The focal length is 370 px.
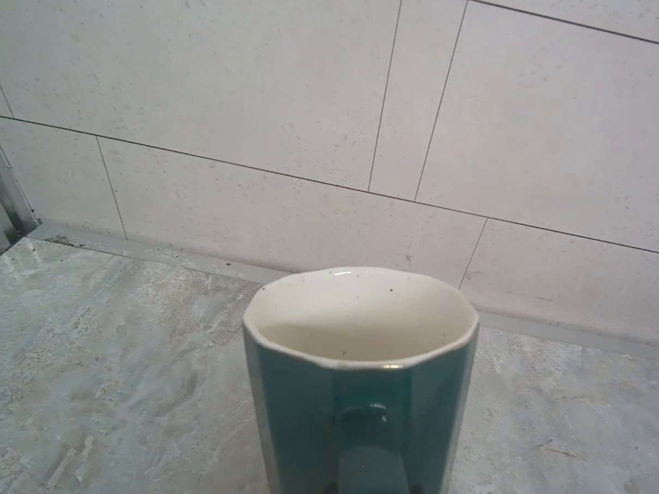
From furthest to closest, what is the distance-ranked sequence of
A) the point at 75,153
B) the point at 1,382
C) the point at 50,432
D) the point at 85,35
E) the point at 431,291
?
the point at 75,153, the point at 85,35, the point at 1,382, the point at 50,432, the point at 431,291

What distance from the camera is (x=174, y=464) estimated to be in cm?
19.4

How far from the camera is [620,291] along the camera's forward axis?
29.8 centimetres

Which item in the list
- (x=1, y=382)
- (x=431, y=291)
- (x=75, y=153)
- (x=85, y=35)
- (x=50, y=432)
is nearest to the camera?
(x=431, y=291)

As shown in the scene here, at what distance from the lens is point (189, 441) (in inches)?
8.03

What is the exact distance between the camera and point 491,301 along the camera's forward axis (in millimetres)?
326

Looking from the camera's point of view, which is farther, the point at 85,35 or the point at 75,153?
the point at 75,153

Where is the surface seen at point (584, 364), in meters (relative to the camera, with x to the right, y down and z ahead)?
(0.204, 0.088, 0.267)

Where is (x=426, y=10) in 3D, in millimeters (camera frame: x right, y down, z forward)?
(58, -129, 227)

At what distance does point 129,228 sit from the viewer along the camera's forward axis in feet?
1.165

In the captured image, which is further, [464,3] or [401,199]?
[401,199]

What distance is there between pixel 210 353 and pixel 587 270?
1.009 ft

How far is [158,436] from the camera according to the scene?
20.5cm

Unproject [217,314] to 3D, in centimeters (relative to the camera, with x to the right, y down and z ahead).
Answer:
(-8.1, 4.8, 27.6)

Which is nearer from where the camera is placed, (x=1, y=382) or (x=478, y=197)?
(x=1, y=382)

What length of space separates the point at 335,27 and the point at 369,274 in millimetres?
160

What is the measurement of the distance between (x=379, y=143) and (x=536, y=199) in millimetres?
127

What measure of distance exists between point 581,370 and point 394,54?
0.843 feet

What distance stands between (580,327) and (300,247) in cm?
27.5

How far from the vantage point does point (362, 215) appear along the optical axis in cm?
30.6

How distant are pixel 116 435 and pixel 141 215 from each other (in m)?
0.191

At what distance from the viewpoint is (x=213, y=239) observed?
1.131 ft

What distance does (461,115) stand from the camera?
253mm
